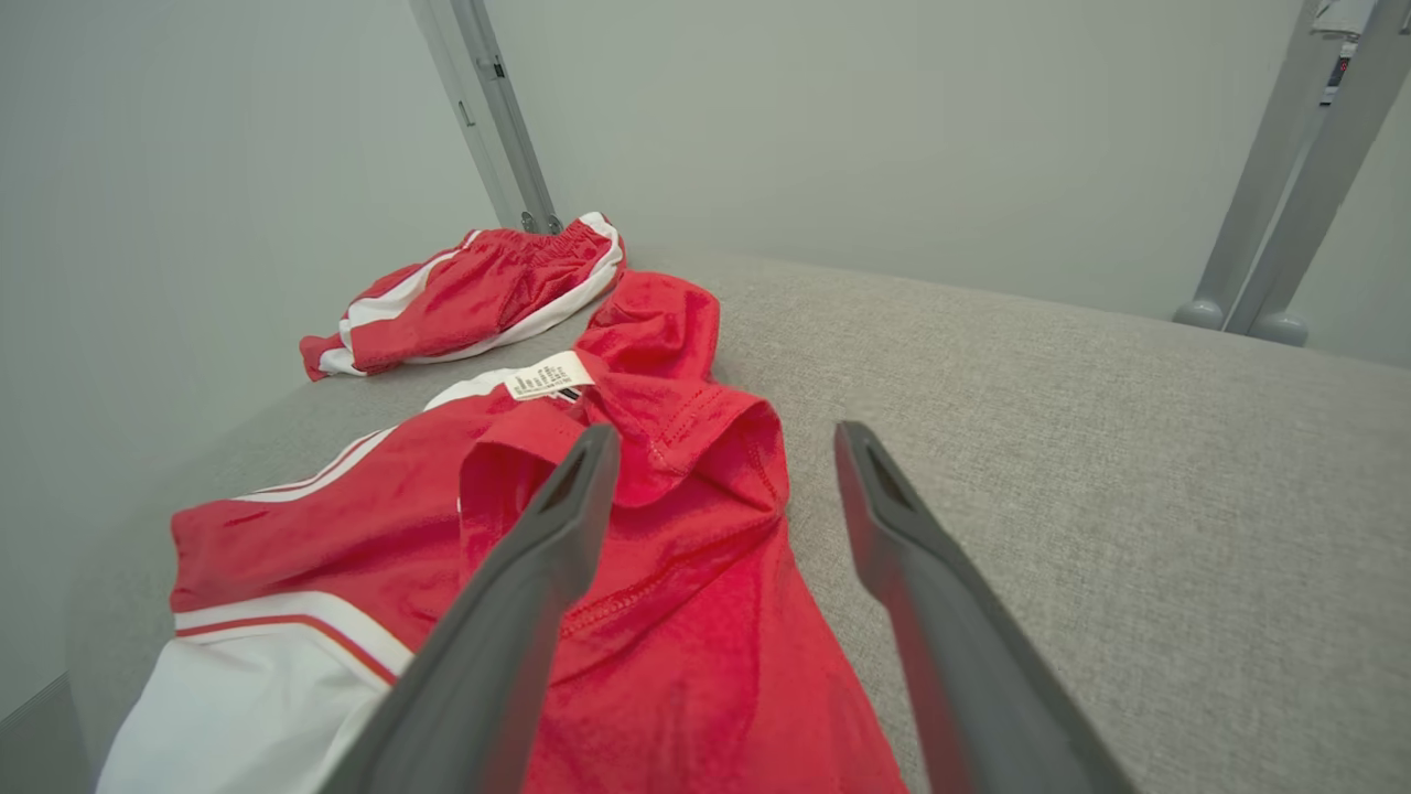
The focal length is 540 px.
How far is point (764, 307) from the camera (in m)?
0.377
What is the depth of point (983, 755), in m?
0.055
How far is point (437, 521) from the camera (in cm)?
22.3
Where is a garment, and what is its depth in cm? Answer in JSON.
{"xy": [467, 301], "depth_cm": 37.1}
